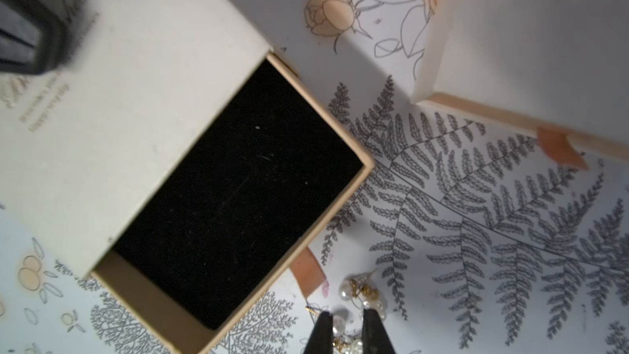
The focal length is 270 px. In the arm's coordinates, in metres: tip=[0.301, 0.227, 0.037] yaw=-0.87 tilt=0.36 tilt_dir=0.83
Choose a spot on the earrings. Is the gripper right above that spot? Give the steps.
Earrings: at (362, 291)
Spot straight below the gripper: (349, 289)
Offset right in the picture: about 0.006 m
Offset up in the picture: about 0.000 m
Picture right, in the arm's axes = (cos(yaw), sin(yaw)) = (cos(-0.87), sin(-0.87)) = (0.645, -0.764)
Picture up, in the arm's axes = (-sin(yaw), cos(yaw)) = (0.764, 0.645)
Move = offset right * picture right + offset up * picture up = 0.006 * (0.645, -0.764) + 0.000 * (0.764, 0.645) = (0.004, -0.005) m
New position = tip + move = (0.301, 0.227) + (0.004, -0.005) = (0.305, 0.222) m
Distance to move = sqrt(0.004^2 + (-0.005)^2) = 0.006 m
Lined up (within 0.02 m)? 0.006 < 0.02, so yes
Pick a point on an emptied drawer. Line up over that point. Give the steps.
Emptied drawer: at (238, 196)
Spot straight below the gripper: (349, 289)
Offset right in the picture: about -0.039 m
Offset up in the picture: about 0.042 m
Picture right, in the arm's axes = (cos(yaw), sin(yaw)) = (cos(-0.87), sin(-0.87)) = (0.645, -0.764)
Picture up, in the arm's axes = (-sin(yaw), cos(yaw)) = (0.764, 0.645)
Move = offset right * picture right + offset up * picture up = -0.039 * (0.645, -0.764) + 0.042 * (0.764, 0.645) = (0.007, 0.057) m
New position = tip + move = (0.301, 0.227) + (0.007, 0.057) = (0.308, 0.284) m
Distance to move = sqrt(0.007^2 + 0.057^2) = 0.057 m
Already lined up (within 0.02 m)? 0.057 >= 0.02, so no
